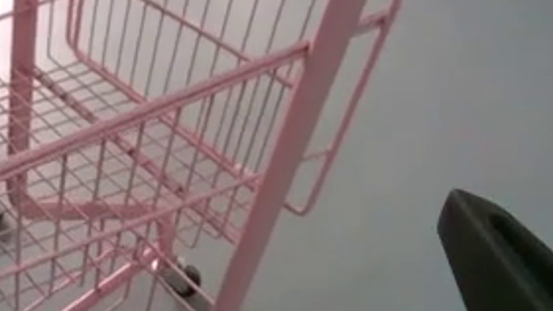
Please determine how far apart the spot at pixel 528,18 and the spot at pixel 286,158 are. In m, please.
2.04
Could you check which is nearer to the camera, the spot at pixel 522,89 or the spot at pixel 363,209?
spot at pixel 363,209
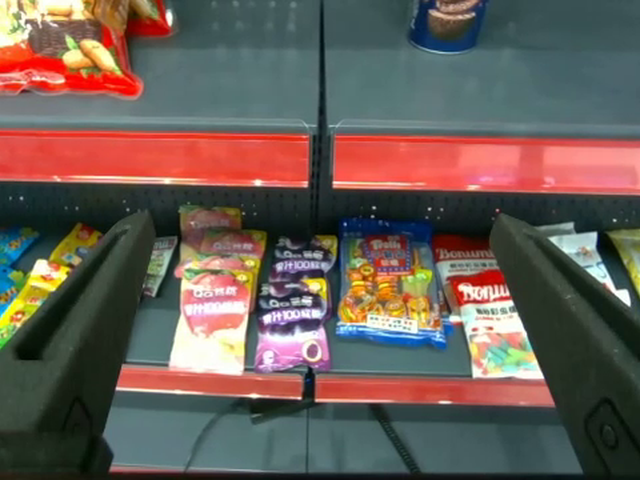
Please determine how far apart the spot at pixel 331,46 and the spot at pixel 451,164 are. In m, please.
0.19
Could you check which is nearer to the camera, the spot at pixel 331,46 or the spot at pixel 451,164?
spot at pixel 451,164
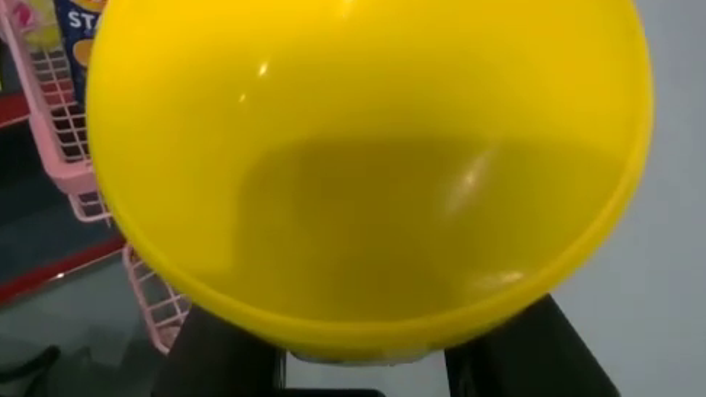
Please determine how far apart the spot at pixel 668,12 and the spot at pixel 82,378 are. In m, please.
2.52
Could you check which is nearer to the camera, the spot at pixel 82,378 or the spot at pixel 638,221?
spot at pixel 82,378
